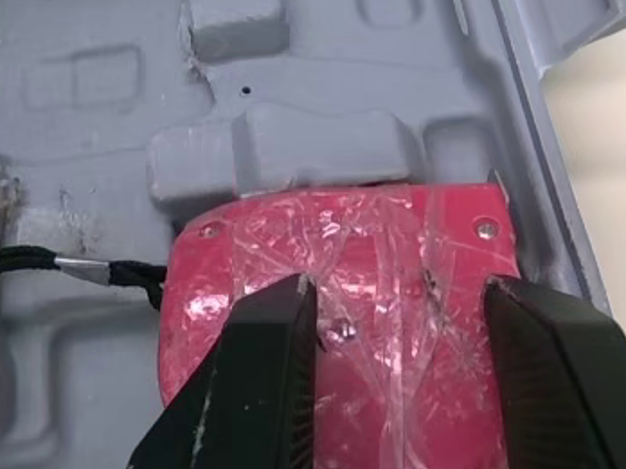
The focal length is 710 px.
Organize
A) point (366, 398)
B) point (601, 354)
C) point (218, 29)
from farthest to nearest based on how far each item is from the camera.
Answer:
1. point (218, 29)
2. point (366, 398)
3. point (601, 354)

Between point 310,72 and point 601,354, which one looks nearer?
point 601,354

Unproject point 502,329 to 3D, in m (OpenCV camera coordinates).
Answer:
(0.025, 0.013, 0.093)

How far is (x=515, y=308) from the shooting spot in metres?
0.087

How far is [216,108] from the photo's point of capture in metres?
0.142

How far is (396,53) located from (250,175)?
1.71 inches

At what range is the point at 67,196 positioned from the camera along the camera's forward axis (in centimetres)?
13.7

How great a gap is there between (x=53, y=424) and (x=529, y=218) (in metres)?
0.091

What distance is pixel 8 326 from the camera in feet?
0.416

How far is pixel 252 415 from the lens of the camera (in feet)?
0.221

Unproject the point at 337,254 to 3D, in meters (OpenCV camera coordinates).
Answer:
(0.004, 0.003, 0.108)

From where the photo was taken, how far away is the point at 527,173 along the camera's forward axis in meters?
0.124

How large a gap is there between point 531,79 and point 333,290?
0.055m

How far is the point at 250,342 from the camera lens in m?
0.078

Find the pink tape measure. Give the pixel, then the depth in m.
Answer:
(393, 408), 0.096 m

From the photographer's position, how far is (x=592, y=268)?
0.373 ft

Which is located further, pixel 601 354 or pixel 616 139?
pixel 616 139
